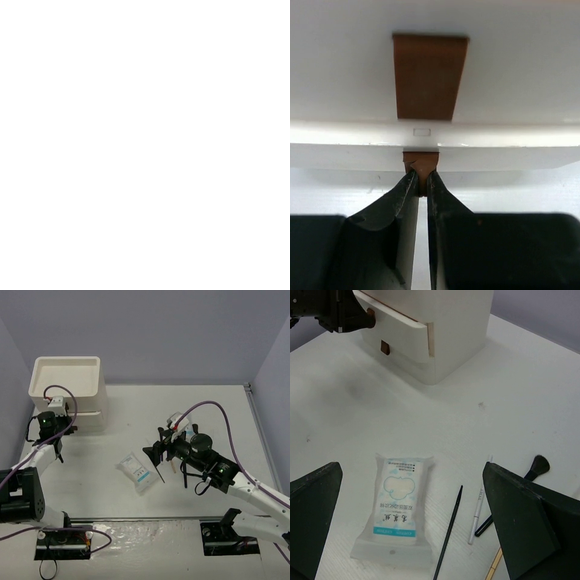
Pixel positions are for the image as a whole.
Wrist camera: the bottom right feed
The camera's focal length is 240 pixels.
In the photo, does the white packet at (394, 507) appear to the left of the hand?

yep

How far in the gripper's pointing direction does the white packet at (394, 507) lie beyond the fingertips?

approximately 0.06 metres

